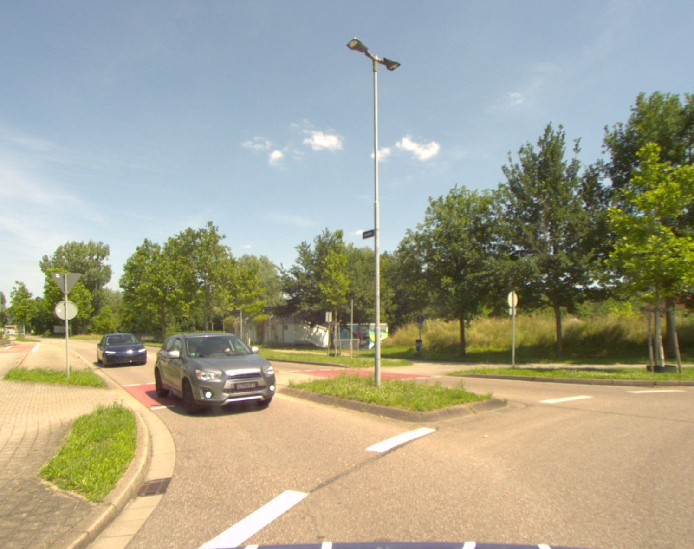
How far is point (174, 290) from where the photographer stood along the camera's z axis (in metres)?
49.9

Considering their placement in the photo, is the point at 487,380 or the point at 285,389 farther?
the point at 487,380

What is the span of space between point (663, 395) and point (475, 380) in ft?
16.5

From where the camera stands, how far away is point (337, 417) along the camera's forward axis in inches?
318

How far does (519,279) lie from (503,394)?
11.8 meters

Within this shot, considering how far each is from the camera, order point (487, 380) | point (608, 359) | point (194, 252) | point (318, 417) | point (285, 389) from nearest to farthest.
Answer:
1. point (318, 417)
2. point (285, 389)
3. point (487, 380)
4. point (608, 359)
5. point (194, 252)

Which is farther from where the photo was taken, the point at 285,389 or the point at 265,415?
the point at 285,389

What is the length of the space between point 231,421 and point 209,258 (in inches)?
1306

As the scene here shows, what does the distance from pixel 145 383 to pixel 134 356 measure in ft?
17.4

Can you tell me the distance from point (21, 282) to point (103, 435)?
9023 cm

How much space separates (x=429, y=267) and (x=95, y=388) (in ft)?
61.4

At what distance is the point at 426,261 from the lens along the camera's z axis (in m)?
26.3

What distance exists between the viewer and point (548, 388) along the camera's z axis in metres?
12.5

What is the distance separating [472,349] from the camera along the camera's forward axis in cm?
2864

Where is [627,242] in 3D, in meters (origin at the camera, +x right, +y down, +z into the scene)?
(8.59, -0.90, 13.68)

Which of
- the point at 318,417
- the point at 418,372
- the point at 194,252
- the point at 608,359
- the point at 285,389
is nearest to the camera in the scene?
the point at 318,417

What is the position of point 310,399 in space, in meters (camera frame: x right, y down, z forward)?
(-0.85, 2.89, 9.42)

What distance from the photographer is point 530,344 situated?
89.3 feet

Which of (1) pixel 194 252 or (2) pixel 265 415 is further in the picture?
(1) pixel 194 252

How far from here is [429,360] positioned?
26008mm

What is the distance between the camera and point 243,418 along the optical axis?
816 centimetres

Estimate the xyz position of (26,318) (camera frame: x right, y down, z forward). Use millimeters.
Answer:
(-59596, 8217, 75161)

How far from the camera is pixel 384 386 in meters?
10.3
